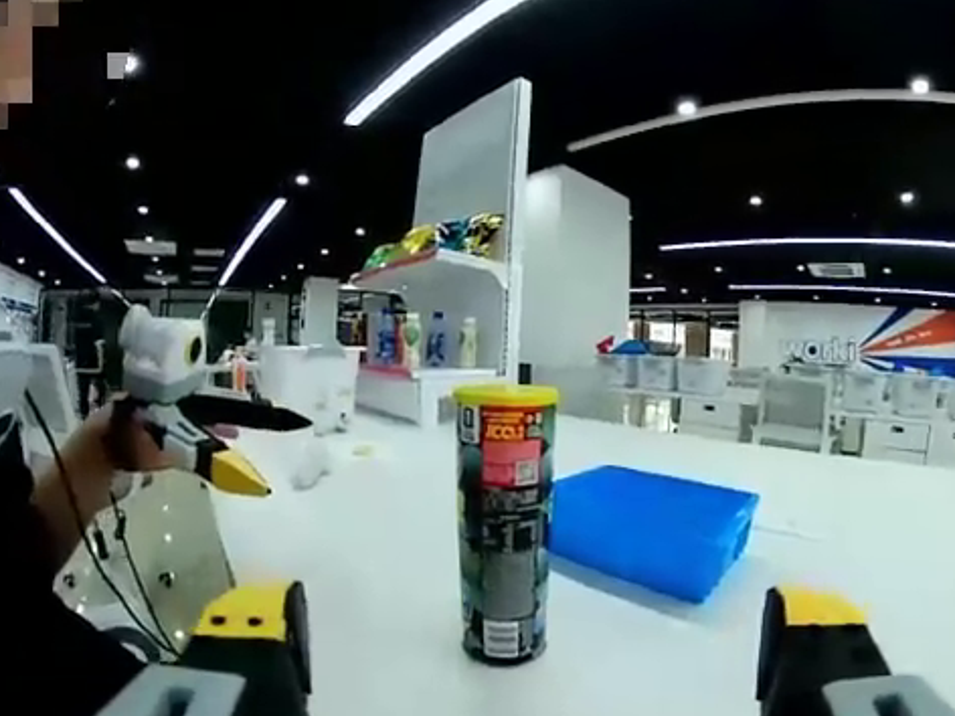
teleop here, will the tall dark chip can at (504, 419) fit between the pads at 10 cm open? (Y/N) Y
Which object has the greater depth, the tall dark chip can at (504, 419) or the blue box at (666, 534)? The blue box
